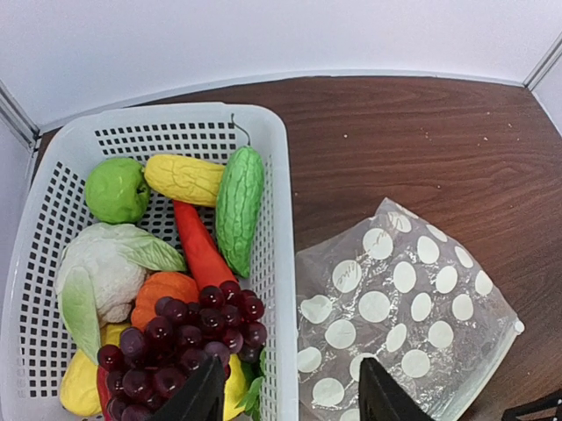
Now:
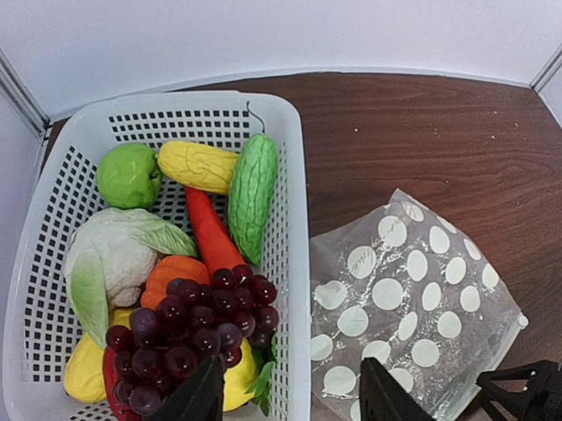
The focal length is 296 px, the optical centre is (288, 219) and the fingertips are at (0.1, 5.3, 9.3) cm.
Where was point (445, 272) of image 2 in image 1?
[435, 282]
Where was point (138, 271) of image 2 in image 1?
[127, 288]
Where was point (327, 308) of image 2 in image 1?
[314, 322]
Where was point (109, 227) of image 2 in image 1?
[98, 244]
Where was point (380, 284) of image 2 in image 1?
[366, 297]
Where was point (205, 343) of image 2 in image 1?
[192, 363]
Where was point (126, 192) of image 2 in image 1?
[114, 207]
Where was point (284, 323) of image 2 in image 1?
[271, 338]
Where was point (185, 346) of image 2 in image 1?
[173, 367]
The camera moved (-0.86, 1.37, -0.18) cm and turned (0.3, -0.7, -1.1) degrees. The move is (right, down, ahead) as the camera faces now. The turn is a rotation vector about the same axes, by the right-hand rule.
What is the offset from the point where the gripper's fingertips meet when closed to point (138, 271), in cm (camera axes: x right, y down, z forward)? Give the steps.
In image 1: (127, 288)
Lens distortion: too large to triangulate
Estimated depth ~ 22.7 cm
Right of the camera ~ -12.8 cm
Down from the camera ~ 4.4 cm
From the fingertips = (right, down, depth) - fingertips = (-12.8, 4.4, 22.7) - (0.1, 5.3, 9.3) = (-12.9, -0.9, 13.4) cm
Would closing now pinch that exact spot? no
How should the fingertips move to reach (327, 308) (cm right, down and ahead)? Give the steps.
In image 1: (314, 322)
Lens distortion: too large to triangulate
Estimated depth ~ 25.3 cm
Right of the camera ~ 3.5 cm
Down from the camera ~ 7.9 cm
From the fingertips = (right, down, depth) - fingertips = (3.5, 7.9, 25.3) - (0.1, 5.3, 9.3) = (3.4, 2.6, 16.0) cm
Would closing now pinch that exact spot? no
